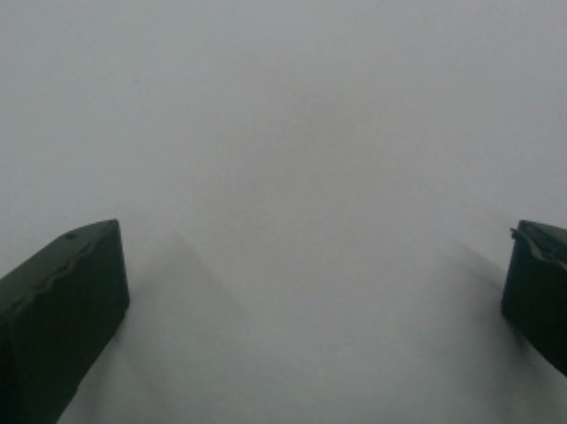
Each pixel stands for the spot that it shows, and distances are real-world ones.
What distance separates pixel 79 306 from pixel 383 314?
0.07m

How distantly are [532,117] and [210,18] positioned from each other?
114 mm

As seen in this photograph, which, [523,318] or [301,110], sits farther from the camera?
[301,110]

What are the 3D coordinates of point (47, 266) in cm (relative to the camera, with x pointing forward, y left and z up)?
(6.6, 4.1, -1.0)

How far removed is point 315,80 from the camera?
5.01 inches

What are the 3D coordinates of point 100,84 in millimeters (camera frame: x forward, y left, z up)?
(126, 60, 42)

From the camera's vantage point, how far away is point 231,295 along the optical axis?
9.6 cm

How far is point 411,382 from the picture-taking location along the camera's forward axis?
0.290ft

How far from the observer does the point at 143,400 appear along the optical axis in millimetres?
86

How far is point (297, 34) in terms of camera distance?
0.450 ft

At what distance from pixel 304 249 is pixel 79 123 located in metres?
0.08

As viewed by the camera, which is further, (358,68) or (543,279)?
(358,68)

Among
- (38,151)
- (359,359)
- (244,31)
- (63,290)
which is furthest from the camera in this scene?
(244,31)

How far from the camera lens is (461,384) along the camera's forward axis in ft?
0.29

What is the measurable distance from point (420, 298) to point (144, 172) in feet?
0.27

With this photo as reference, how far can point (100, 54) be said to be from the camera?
0.13 m

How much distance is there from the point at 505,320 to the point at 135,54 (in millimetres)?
138

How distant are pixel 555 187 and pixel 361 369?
0.08 metres

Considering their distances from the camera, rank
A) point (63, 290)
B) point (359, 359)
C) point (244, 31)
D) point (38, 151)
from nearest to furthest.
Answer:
point (63, 290)
point (359, 359)
point (38, 151)
point (244, 31)

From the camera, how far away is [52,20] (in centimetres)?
13.8

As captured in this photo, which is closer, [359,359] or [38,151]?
[359,359]

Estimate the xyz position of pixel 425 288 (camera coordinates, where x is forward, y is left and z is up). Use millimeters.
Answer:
(98, -36, -19)

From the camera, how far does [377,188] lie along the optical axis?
109 mm
